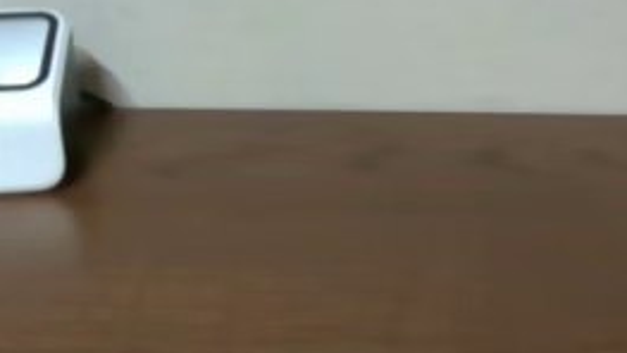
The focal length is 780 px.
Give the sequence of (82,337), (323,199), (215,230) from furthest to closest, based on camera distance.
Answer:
1. (323,199)
2. (215,230)
3. (82,337)

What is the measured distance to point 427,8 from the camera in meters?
0.580

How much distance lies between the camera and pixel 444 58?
59.7 cm

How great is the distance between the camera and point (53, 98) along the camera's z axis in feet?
1.587

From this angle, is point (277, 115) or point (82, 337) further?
point (277, 115)

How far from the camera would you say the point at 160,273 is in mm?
422

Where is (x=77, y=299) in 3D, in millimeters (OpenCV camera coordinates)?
(-122, 64, 401)

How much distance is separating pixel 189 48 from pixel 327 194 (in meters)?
0.186

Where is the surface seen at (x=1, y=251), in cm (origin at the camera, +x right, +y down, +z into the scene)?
(-17.8, 4.3, 44.2)

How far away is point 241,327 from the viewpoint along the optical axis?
0.378 m

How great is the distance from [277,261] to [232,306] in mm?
47

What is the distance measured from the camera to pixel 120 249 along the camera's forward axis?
44.3cm

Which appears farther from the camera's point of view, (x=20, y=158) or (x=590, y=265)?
(x=20, y=158)

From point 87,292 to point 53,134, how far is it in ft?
0.400

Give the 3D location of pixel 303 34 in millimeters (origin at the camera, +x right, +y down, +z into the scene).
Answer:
(-7, -107, 594)

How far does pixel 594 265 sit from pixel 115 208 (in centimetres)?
28.7

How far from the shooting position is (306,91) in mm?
616

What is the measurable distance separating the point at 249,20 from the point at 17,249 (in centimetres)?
24.8

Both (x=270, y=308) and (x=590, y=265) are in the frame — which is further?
(x=590, y=265)

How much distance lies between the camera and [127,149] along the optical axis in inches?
22.02

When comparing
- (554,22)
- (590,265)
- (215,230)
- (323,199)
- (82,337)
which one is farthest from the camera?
(554,22)

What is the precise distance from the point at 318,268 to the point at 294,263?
0.014 meters

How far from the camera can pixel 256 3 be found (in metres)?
0.586
